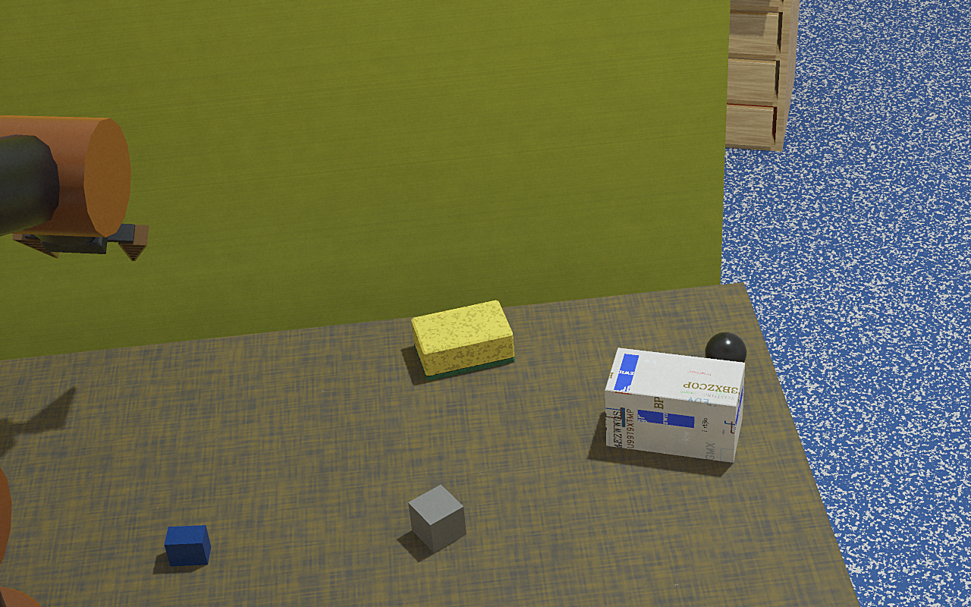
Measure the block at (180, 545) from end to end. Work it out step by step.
Physical size: about 4.1 cm
Edge pixels: (164, 546), (210, 544)
Size in the image = sqrt((210 - 164)^2 + (546 - 544)^2) = 46 px
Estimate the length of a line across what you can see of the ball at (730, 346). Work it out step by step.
Physical size: about 3.9 cm
Edge pixels: (707, 344), (746, 348)
Size in the image = sqrt((746 - 707)^2 + (348 - 344)^2) = 39 px
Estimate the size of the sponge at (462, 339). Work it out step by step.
Physical size: about 10.2 cm
Edge pixels: (416, 350), (511, 329)
Size in the image = sqrt((511 - 416)^2 + (350 - 329)^2) = 97 px
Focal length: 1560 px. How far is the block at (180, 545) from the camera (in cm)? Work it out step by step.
Depth = focal length * physical size / size in the image = 1560 * 4.1 / 46 = 139.0 cm
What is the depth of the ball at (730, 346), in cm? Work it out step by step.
Depth = focal length * physical size / size in the image = 1560 * 3.9 / 39 = 156.0 cm
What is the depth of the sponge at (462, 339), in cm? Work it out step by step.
Depth = focal length * physical size / size in the image = 1560 * 10.2 / 97 = 164.0 cm
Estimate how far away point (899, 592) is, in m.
2.326
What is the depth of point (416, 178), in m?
1.815
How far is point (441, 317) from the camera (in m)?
1.666
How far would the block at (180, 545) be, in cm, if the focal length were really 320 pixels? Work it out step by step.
Depth = focal length * physical size / size in the image = 320 * 4.1 / 46 = 28.5 cm
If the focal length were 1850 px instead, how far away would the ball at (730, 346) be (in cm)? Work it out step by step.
Depth = focal length * physical size / size in the image = 1850 * 3.9 / 39 = 185.0 cm
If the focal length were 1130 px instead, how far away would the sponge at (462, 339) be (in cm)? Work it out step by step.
Depth = focal length * physical size / size in the image = 1130 * 10.2 / 97 = 118.8 cm
